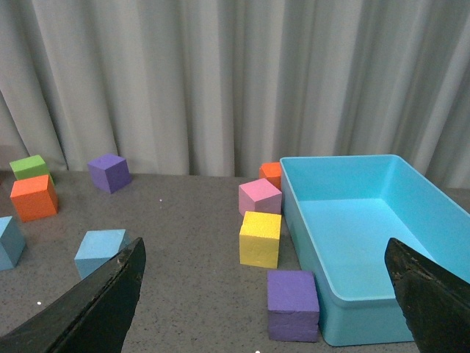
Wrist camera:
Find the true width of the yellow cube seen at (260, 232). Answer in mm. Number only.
58
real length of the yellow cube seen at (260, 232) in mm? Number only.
84
